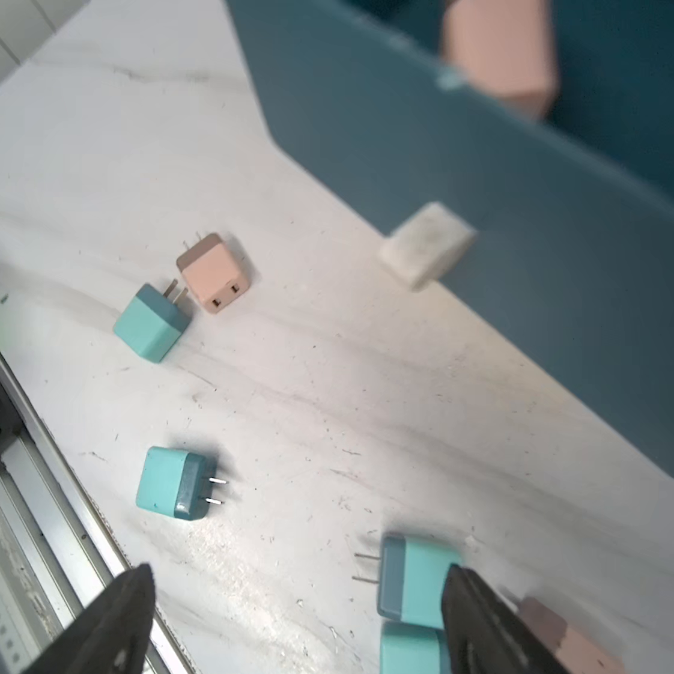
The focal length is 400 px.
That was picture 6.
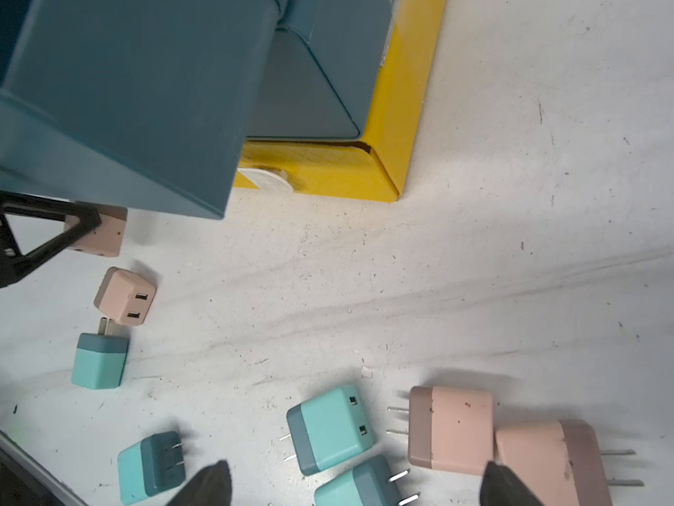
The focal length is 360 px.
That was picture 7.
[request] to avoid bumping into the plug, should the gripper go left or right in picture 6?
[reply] right
